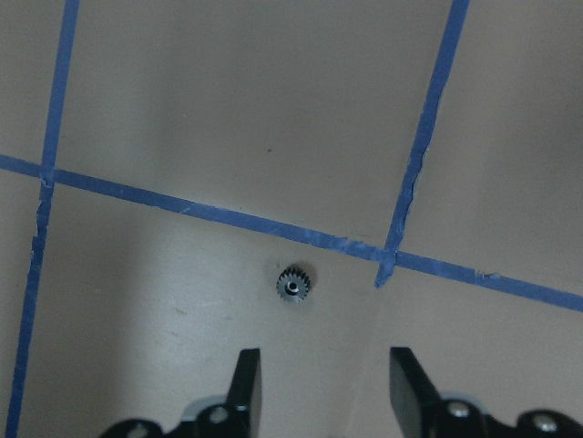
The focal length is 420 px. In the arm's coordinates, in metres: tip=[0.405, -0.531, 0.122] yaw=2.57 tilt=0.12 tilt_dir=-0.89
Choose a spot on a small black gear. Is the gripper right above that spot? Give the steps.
Small black gear: at (294, 283)
Going straight down, the gripper lands at: (332, 295)
Error right in the picture: about -0.025 m
Error up in the picture: about 0.010 m
Picture right, in the arm's axes = (cos(yaw), sin(yaw)) = (cos(2.57), sin(2.57)) = (-0.841, 0.541)
Picture up, in the arm's axes = (-sin(yaw), cos(yaw)) = (-0.541, -0.841)
Move = error right * picture right + error up * picture up = -0.025 * (-0.841, 0.541) + 0.010 * (-0.541, -0.841) = (0.016, -0.022) m
New position = tip + move = (0.405, -0.531) + (0.016, -0.022) = (0.421, -0.553) m
Length of the move = sqrt(0.016^2 + (-0.022)^2) = 0.027 m
Lined up (within 0.02 m)? 0.027 >= 0.02, so no
